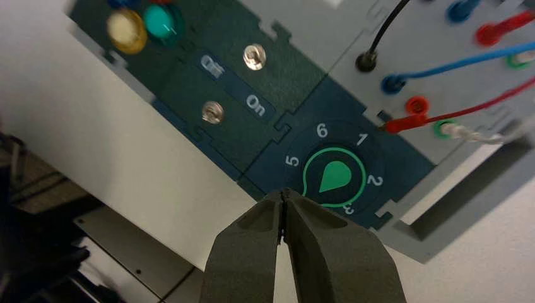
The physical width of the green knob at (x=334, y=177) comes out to 2.0 centimeters.
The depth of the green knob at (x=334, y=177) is 18.3 centimeters.
